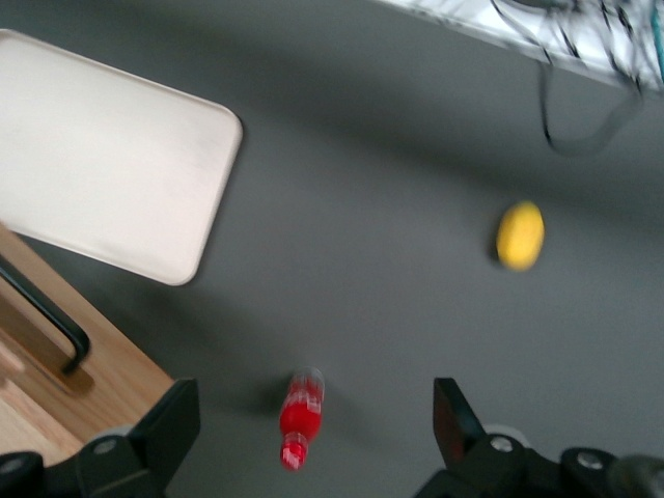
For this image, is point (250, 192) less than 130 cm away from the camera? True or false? true
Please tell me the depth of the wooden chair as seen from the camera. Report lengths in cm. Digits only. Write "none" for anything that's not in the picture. none
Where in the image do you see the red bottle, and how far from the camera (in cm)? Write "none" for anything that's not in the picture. (298, 420), 47.0 cm
